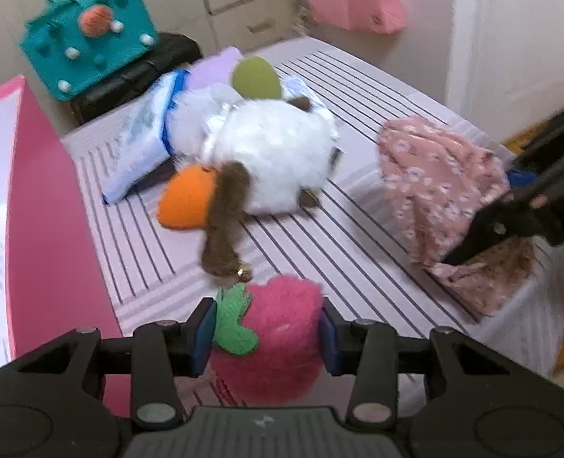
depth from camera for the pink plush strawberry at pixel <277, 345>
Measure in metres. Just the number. 0.119
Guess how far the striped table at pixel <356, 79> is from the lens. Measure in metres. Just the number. 0.342
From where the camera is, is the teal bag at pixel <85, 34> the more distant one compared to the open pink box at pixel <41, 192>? Yes.
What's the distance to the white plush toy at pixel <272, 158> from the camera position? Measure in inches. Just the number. 7.8
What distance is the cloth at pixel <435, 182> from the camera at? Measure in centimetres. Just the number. 15.1
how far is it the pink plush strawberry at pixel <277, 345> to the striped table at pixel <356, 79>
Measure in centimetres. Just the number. 30.1
